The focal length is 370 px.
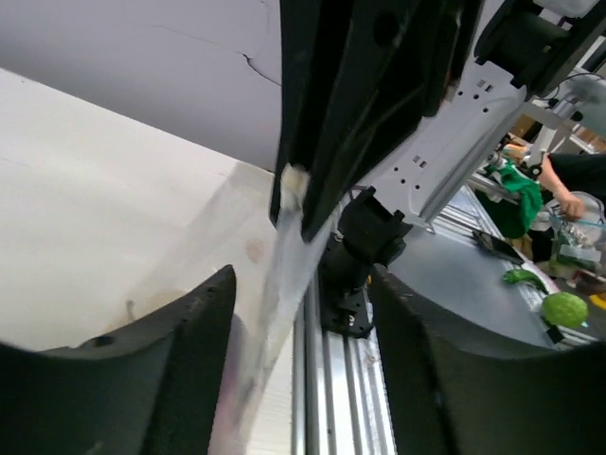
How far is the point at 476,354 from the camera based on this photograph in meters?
0.06

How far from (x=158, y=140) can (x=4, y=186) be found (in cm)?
24.8

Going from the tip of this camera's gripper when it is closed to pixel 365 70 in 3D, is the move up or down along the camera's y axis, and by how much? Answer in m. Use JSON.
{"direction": "up", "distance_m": 0.068}

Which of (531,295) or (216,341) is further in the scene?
(531,295)

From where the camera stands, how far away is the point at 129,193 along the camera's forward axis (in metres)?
0.50

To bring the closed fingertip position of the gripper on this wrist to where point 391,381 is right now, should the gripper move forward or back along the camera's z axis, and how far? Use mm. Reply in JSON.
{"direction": "back", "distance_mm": 35}

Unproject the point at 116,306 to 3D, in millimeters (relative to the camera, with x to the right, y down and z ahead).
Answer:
(-192, 77, 373)

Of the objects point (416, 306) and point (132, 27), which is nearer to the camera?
point (416, 306)

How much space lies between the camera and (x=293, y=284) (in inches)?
6.59

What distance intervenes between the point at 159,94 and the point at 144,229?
0.33 m

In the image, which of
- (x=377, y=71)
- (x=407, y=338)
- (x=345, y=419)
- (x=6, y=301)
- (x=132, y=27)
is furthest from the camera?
(x=132, y=27)

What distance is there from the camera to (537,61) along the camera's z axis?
1.221 ft

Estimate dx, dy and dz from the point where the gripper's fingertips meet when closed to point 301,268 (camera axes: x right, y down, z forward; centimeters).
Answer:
(0.0, -0.1, 1.3)

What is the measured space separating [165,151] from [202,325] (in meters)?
0.57

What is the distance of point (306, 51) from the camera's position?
124mm

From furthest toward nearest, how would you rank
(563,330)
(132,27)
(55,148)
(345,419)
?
(563,330)
(132,27)
(55,148)
(345,419)

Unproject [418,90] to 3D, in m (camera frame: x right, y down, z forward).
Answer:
(0.044, -0.055, 0.144)

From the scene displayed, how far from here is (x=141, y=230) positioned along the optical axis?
18.14 inches

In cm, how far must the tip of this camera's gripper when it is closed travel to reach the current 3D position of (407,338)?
6.2

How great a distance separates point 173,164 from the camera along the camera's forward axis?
23.31 inches

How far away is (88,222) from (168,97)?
339mm

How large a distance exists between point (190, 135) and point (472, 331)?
72.2 cm

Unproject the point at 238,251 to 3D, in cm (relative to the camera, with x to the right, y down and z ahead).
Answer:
(-9.3, 2.9, 50.8)

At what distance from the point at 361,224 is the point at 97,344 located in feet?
1.33

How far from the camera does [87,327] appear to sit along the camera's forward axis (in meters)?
0.34

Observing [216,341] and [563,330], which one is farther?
[563,330]

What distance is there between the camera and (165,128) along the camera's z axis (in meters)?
0.71
